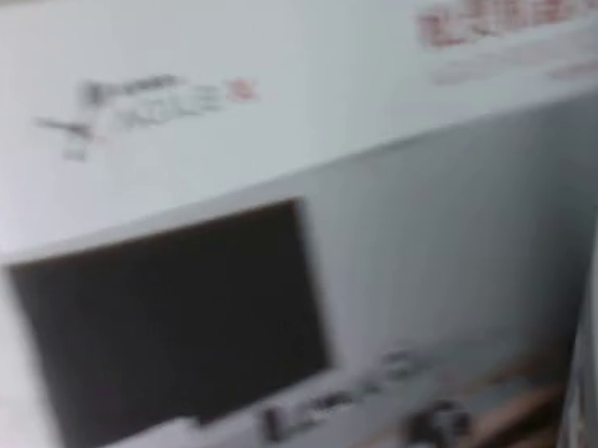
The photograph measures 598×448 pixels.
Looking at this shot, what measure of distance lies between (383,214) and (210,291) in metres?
0.06

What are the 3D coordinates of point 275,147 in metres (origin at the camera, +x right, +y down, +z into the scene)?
(-0.006, -0.020, 0.263)

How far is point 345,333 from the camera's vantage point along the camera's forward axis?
11.02 inches

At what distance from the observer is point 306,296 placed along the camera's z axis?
273mm

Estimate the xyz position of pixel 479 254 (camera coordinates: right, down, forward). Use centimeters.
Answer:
(5.5, 0.9, 29.9)

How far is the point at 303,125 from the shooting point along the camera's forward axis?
266 mm

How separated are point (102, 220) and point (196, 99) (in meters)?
0.04

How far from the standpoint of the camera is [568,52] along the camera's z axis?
0.30 meters

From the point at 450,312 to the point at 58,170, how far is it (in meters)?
0.13

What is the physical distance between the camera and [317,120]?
268 mm

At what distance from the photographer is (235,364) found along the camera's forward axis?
0.27 metres

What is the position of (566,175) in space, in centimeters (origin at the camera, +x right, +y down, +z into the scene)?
(8.5, -1.5, 31.0)

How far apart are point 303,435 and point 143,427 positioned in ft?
0.16

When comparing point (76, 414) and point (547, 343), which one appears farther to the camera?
point (547, 343)

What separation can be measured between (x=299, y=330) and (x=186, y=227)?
4.6 cm

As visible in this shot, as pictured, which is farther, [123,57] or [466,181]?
[466,181]

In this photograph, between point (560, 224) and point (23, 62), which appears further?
point (560, 224)

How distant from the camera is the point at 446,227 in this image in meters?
0.29

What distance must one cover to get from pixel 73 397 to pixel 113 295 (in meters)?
0.03

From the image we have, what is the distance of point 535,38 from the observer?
0.986ft

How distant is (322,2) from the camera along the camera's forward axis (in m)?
0.27
